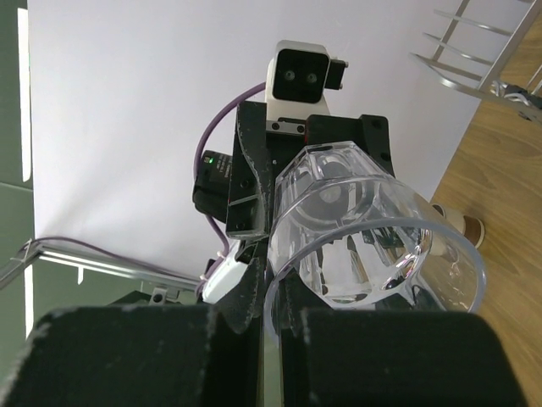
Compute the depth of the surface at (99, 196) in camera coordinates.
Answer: about 82.7 cm
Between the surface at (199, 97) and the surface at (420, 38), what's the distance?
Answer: about 47.2 cm
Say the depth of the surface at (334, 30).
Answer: about 66.0 cm
